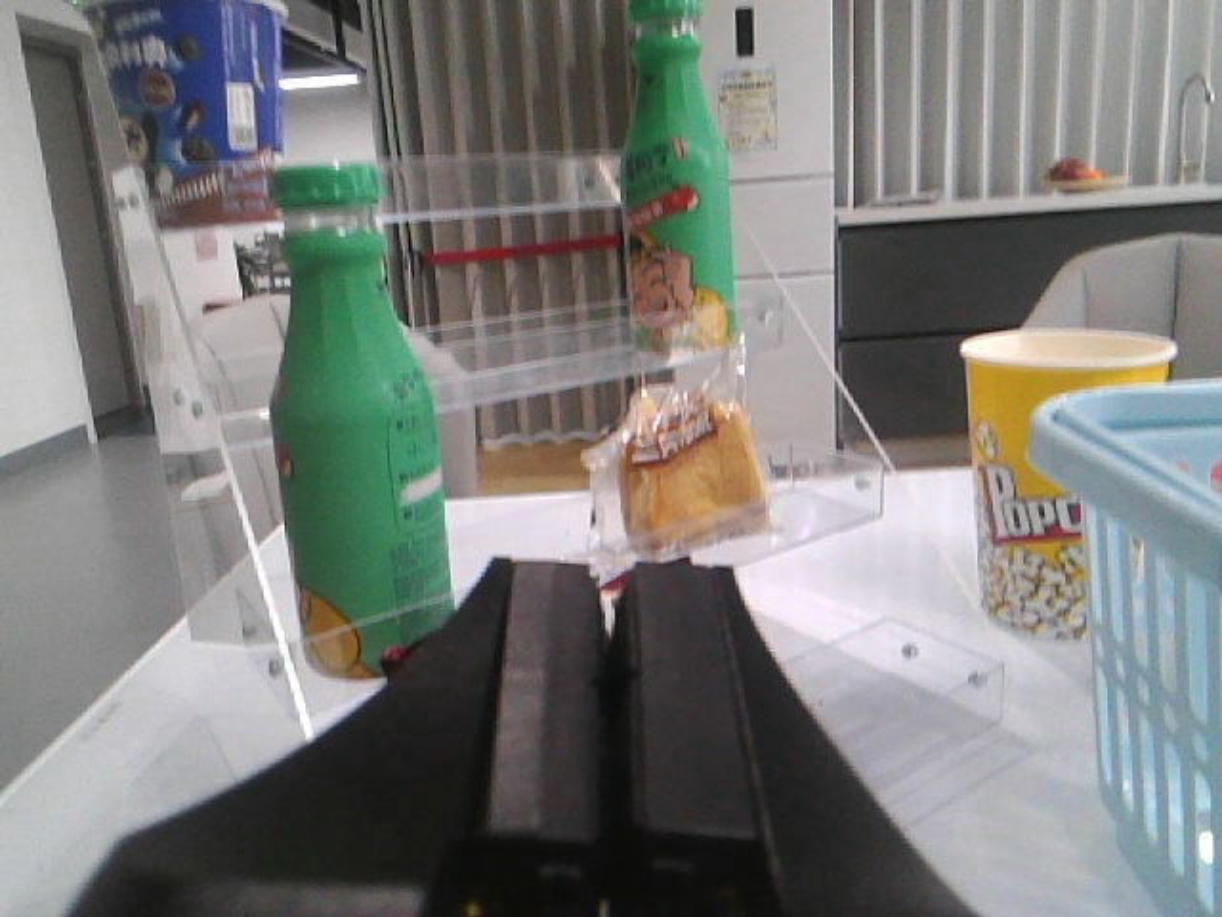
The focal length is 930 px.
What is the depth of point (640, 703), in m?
0.085
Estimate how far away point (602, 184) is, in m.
0.596
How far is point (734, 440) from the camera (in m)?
0.490
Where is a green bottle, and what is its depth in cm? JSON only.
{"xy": [354, 419], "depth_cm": 36.3}
